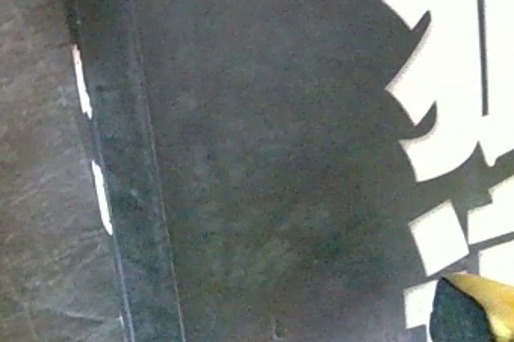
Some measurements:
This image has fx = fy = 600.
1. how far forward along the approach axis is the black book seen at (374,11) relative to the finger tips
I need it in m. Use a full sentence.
For the fingertips to be even with the black book seen at (374,11), the arm must advance 0.019 metres.
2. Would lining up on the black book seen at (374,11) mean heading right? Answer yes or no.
yes
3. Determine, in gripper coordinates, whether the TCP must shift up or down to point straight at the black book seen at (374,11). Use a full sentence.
In the gripper frame, pointing straight at the black book seen at (374,11) requires the gripper to move up.
